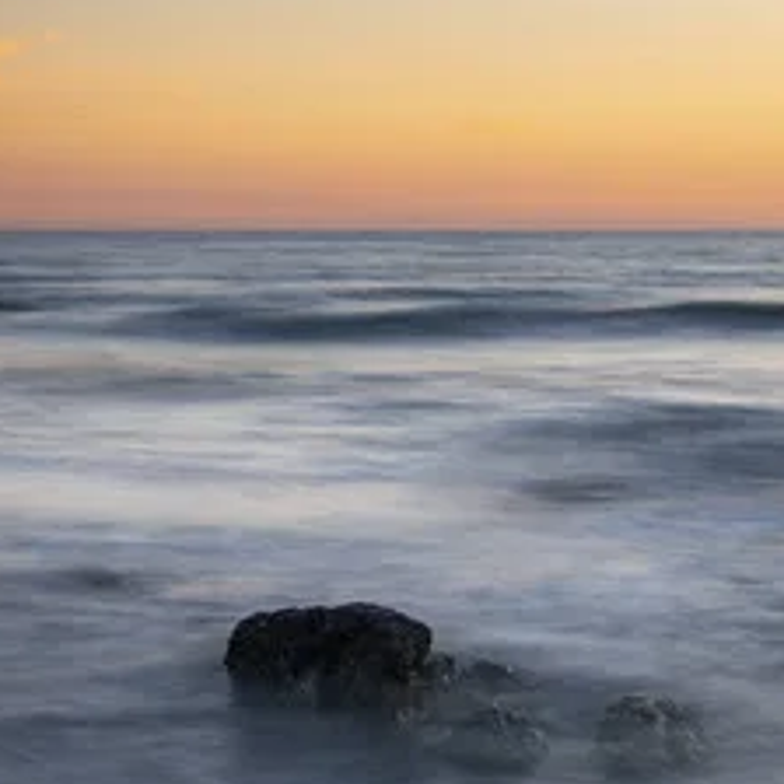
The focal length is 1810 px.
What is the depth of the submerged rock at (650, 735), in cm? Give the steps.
Opposite edges: (595, 737), (705, 737)
Physical span ≈ 38.1 cm
Span in pixels = 705 - 595 = 110 px
Depth = focal length · physical span / span in pixels = 1810 · 38.1 / 110 = 626.9 cm
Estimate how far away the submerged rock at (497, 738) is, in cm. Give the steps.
Opposite edges: (436, 738), (546, 738)
Physical span ≈ 36.9 cm
Span in pixels = 546 - 436 = 110 px
Depth = focal length · physical span / span in pixels = 1810 · 36.9 / 110 = 607.2 cm
